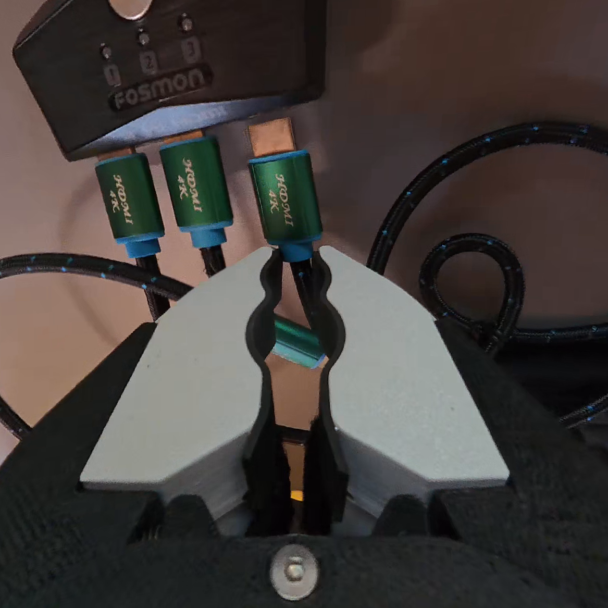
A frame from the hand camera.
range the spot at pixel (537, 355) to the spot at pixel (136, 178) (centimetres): 16.2
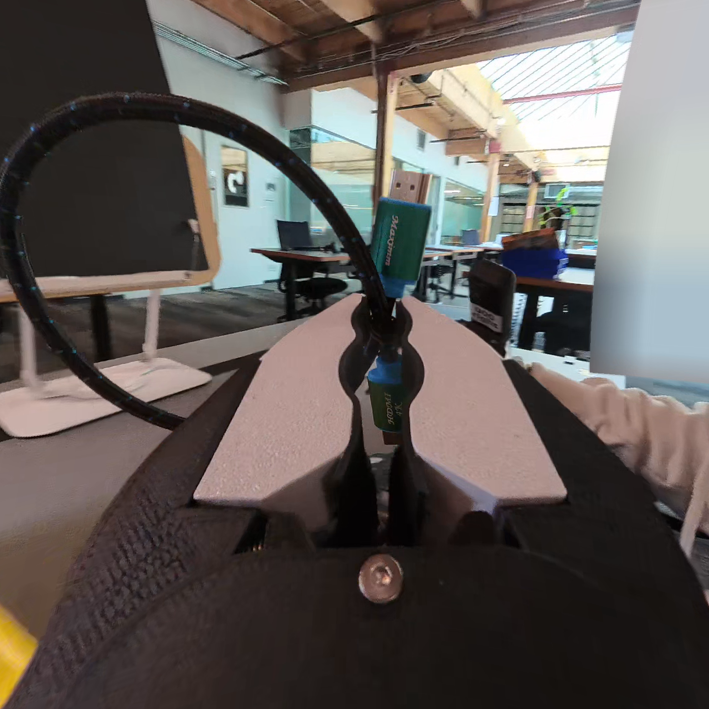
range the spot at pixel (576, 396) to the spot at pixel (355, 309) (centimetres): 37.1
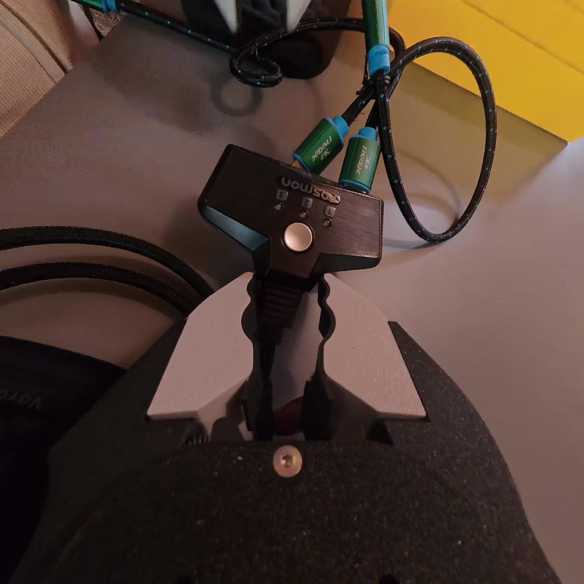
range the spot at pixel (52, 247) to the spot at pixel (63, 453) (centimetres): 9.6
